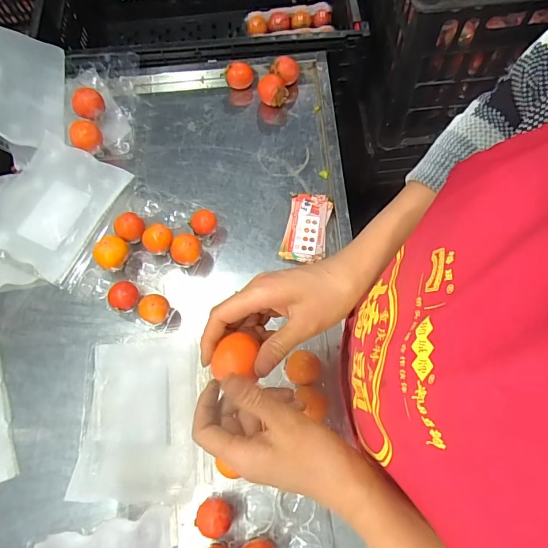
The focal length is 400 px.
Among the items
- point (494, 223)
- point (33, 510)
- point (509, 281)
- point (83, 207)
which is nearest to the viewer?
point (509, 281)

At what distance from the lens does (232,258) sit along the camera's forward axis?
1.967 feet

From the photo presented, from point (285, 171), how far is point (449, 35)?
31.9 cm

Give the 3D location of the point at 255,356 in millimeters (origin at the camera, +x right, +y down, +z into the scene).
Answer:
(-15, 68, 336)

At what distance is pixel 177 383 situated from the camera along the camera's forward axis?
527 millimetres

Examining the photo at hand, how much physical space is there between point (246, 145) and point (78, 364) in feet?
1.366

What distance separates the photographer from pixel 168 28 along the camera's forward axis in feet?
3.281

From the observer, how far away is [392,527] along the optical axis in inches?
10.96

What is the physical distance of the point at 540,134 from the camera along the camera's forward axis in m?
0.198

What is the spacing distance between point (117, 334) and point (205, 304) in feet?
0.418

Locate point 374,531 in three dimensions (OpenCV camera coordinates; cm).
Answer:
(6.9, 17.8, 28.0)

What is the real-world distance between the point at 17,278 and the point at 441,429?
0.604m

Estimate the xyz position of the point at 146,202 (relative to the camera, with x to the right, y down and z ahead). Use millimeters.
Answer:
(-198, -112, 628)

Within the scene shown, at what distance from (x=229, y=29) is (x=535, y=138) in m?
0.977

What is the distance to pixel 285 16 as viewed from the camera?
821 mm

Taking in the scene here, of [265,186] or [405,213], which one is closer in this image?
[405,213]

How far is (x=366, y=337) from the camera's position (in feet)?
1.017

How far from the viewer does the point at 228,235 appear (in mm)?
608

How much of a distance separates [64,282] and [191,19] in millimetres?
782

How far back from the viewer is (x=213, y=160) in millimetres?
654

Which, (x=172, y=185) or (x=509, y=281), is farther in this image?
(x=172, y=185)

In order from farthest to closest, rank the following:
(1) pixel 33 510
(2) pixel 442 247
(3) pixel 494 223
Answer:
(1) pixel 33 510
(2) pixel 442 247
(3) pixel 494 223
